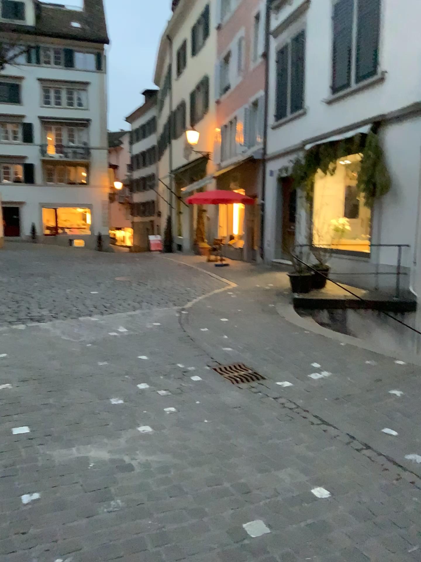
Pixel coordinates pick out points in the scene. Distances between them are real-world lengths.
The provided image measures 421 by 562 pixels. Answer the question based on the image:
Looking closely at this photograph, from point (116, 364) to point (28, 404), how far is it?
1115 millimetres

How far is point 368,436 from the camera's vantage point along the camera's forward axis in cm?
306

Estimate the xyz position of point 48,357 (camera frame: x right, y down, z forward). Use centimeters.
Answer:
(-158, 81, 453)

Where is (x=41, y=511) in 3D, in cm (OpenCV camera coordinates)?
(-79, 111, 219)

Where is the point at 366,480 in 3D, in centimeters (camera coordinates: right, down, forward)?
(86, 112, 254)

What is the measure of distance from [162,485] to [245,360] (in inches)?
92.8

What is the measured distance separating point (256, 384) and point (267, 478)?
154 centimetres

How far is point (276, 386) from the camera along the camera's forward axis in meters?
4.00

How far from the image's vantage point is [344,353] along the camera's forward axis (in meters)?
4.77

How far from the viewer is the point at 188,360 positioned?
4688 millimetres

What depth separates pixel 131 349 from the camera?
16.3 ft

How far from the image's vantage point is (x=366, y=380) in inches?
160

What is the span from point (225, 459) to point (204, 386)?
1.27 metres

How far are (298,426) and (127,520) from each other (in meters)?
1.48

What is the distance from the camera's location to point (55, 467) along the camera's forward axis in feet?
8.44

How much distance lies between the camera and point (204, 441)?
2957 millimetres

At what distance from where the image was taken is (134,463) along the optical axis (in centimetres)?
264
